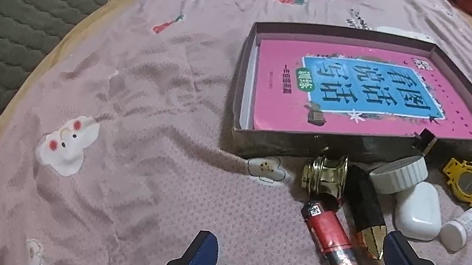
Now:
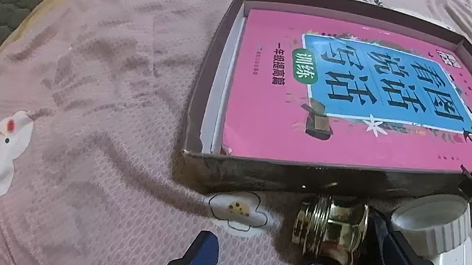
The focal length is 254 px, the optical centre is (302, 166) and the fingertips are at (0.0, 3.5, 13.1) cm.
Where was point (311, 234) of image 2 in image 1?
[313, 179]
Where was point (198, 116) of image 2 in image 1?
[238, 112]
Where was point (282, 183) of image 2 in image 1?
[293, 148]
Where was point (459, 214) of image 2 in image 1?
[414, 161]
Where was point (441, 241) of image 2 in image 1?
[401, 179]
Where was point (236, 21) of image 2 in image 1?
[252, 50]
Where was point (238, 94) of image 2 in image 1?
[260, 100]
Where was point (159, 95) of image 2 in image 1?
[203, 104]
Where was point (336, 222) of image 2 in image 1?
[328, 168]
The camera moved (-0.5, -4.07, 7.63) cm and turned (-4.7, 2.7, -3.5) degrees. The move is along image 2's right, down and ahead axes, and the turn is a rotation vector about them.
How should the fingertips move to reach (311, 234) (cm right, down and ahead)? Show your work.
Match in image 1: (313, 179)
Lens distortion: small
With the camera's turn undone = (313, 179) rotated by (4.7, -2.7, 3.5) degrees = (301, 158)
Parallax in y = 158 − 234 = -76 px
Pixels from centre = 158 − 166 = -8 px
Depth = (focal length × move down − pixels from centre × move ahead) / parallax = (254 × (-4.07) − (-8) × 7.63) / (-76) = (-1033.78 − (-61.04)) / (-76) = -972.74 / (-76) = 12.8 cm
Right of the camera = (x − centre x) × depth / focal length = (311 − 302) × 12.8 / 254 = 0.5 cm
Down from the camera = (y − centre y) × depth / focal length = (234 − 166) × 12.8 / 254 = 3.4 cm
Offset = (right, down, depth) − fingertips = (0.5, 3.4, 12.8) − (0.0, 3.5, 13.1) = (0.5, -0.1, -0.3) cm
Between the fingers? yes
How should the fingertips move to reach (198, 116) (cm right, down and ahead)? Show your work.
Match in image 1: (238, 112)
Lens distortion: small
With the camera's turn undone = (238, 112) rotated by (4.7, -2.7, 3.5) degrees = (228, 85)
Parallax in y = 85 − 116 = -31 px
Pixels from centre = 85 − 166 = -81 px
Depth = (focal length × move down − pixels from centre × move ahead) / parallax = (254 × (-4.07) − (-81) × 7.63) / (-31) = (-1033.78 − (-618.03)) / (-31) = -415.75 / (-31) = 13.4 cm
Right of the camera ≈ -5.9 cm
Down from the camera ≈ -2.8 cm
Offset = (right, down, depth) − fingertips = (-5.9, -2.8, 13.4) − (0.0, 3.5, 13.1) = (-5.9, -6.3, 0.3) cm
Between the fingers? no
